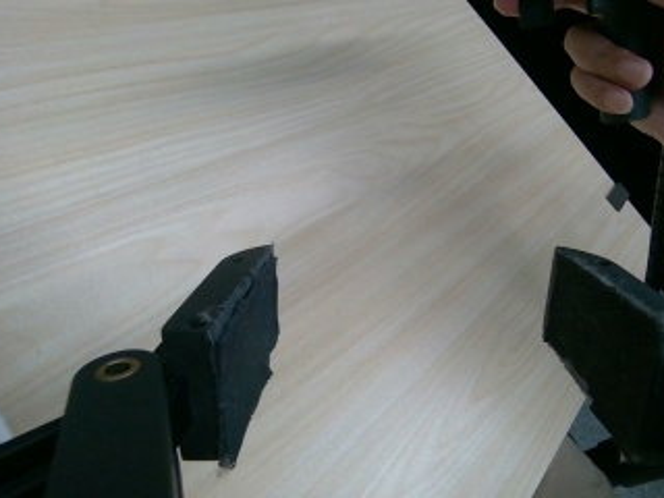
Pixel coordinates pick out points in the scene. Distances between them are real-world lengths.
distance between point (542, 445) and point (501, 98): 340 millimeters
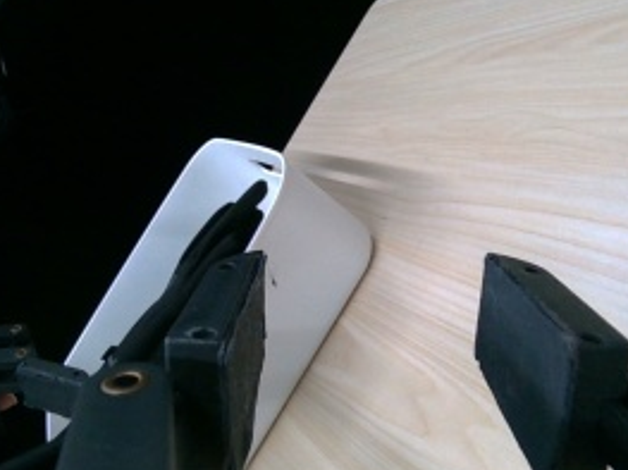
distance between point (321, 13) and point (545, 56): 876 millimeters
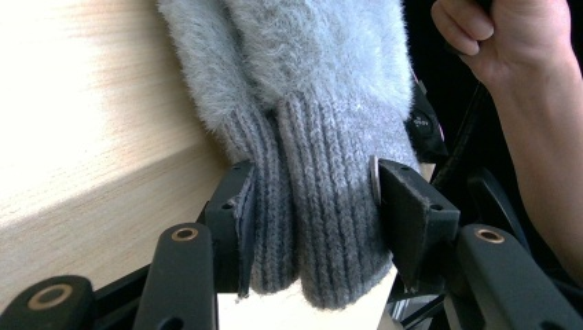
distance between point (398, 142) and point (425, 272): 47 millimeters
